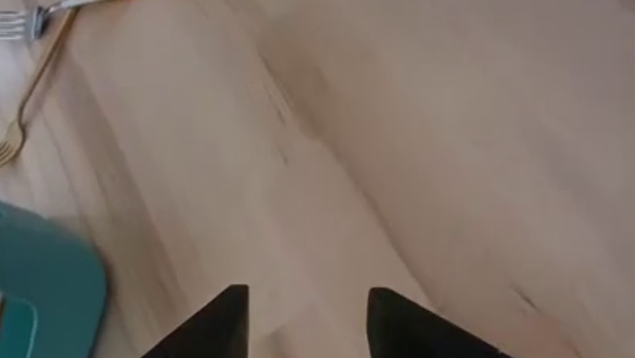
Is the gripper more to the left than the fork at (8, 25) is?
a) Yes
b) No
b
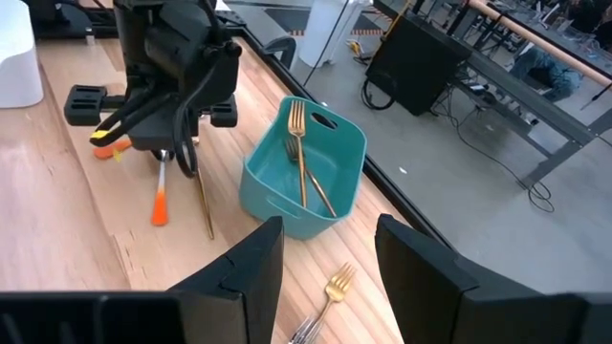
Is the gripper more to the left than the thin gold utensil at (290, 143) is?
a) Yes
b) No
b
